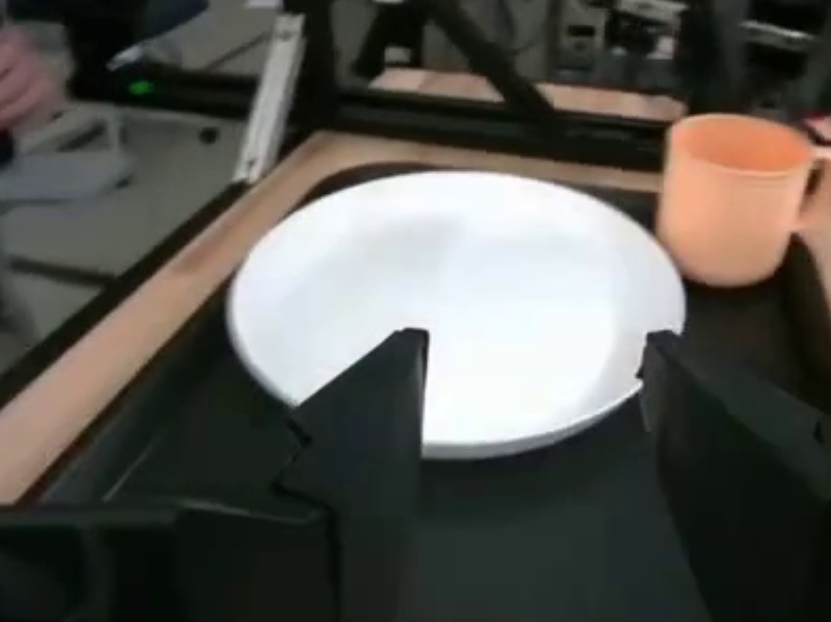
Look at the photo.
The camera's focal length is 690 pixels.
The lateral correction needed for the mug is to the right.
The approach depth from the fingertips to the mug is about 11in.
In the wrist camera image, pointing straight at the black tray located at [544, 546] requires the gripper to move down.
